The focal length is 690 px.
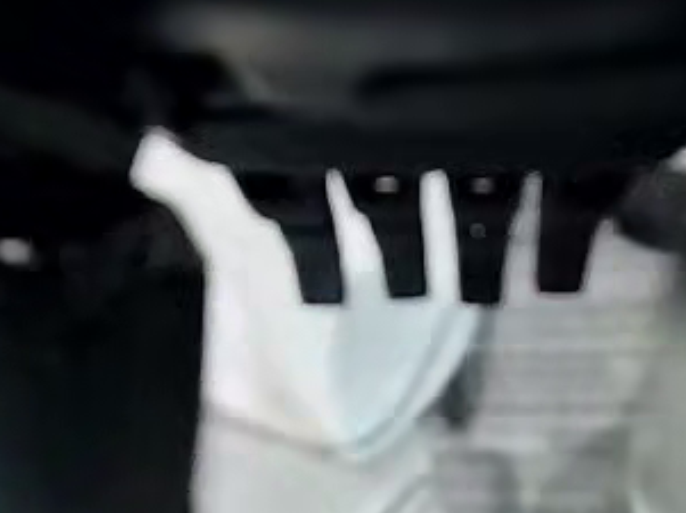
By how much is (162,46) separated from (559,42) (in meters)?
0.031

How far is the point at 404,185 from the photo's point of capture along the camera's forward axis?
0.322 ft

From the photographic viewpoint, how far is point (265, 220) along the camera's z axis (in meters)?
0.108

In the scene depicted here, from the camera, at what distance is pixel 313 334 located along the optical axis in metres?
0.216

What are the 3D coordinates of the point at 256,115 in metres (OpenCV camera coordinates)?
(-0.007, -0.012, 0.064)

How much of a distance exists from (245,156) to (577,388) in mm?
550

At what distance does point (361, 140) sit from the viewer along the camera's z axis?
65 millimetres

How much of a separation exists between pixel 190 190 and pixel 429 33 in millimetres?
166

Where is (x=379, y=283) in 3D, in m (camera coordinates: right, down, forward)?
(0.012, 0.009, 0.221)

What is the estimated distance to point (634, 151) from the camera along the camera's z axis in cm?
6.4

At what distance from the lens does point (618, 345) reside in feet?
1.800

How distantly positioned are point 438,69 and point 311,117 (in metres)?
0.012

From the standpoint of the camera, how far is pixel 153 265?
7.7 centimetres

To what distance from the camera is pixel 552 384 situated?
0.572m

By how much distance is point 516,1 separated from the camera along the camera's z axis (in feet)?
0.170

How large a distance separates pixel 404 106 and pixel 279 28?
0.038ft

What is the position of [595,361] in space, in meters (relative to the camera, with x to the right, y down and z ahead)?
(0.215, 0.089, 0.557)
